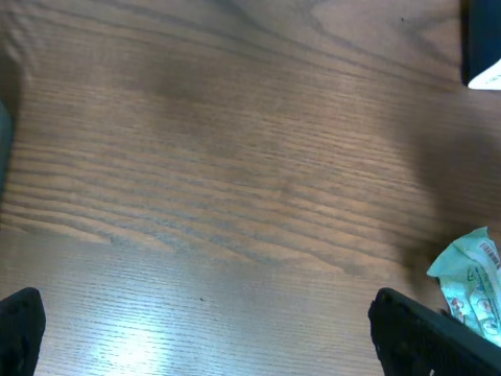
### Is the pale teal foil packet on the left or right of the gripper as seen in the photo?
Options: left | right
right

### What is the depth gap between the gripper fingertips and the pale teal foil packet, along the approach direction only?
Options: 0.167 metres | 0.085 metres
0.167 metres

